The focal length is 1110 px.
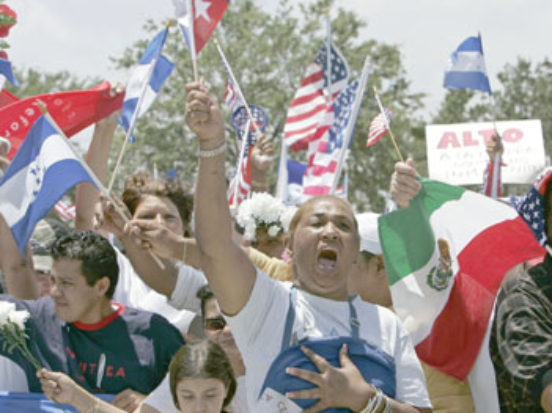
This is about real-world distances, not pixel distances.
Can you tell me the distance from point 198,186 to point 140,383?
6.29ft

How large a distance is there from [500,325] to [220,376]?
1.44 meters

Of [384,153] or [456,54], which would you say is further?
[384,153]

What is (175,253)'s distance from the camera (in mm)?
4999

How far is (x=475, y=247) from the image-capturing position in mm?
4490

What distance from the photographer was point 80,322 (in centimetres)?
527

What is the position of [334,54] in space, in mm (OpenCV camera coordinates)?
(666, -1749, 12634)

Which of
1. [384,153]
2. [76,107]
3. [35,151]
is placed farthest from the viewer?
[384,153]

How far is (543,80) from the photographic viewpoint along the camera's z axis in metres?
45.7

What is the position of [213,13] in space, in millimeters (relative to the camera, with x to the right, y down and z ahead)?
(-316, -972, 5573)

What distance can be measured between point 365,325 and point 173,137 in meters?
30.5

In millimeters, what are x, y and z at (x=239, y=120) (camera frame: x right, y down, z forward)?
(-396, -951, 12195)

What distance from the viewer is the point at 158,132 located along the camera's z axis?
33.9 metres

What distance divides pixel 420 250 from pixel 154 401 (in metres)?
1.47

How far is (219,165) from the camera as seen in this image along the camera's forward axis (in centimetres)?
355

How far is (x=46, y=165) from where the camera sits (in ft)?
19.9

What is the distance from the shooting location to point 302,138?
12.1 meters

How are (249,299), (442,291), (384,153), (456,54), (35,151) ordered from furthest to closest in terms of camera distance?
(384,153) → (456,54) → (35,151) → (442,291) → (249,299)

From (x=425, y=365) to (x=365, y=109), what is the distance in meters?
29.9

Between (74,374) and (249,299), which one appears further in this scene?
(74,374)

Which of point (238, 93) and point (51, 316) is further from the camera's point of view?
point (238, 93)

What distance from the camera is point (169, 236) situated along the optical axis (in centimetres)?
503

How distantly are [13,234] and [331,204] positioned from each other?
8.18 ft
